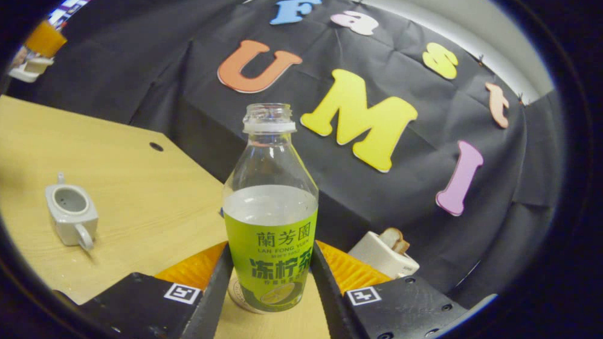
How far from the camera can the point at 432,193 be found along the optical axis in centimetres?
53.8

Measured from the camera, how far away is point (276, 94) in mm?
650

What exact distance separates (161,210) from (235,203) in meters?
0.276

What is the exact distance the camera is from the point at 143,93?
1.929ft

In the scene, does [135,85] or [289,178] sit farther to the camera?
[135,85]

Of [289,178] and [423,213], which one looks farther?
[423,213]

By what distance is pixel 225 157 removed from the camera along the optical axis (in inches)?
24.37

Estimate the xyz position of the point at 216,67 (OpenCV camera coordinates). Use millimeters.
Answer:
(-366, -514, 688)

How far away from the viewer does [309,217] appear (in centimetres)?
9.9

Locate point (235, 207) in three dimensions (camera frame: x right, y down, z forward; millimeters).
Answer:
(-33, 22, 92)

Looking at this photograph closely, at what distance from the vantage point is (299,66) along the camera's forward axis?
66.9 cm

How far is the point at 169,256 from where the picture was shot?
0.189m

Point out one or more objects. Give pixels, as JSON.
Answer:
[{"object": "white teapot", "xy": [69, 214]}, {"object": "green-labelled water bottle", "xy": [270, 220]}]

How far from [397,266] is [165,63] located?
1.175 metres

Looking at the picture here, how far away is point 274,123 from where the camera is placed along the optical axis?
0.091 m

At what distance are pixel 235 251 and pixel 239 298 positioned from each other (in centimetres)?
12.7

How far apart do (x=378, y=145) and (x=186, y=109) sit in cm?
75.3

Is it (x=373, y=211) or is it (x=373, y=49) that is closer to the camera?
(x=373, y=211)
